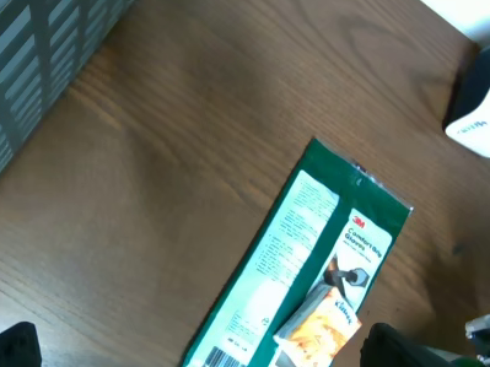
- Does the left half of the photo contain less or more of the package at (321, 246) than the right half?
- Less
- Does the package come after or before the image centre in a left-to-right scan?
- After
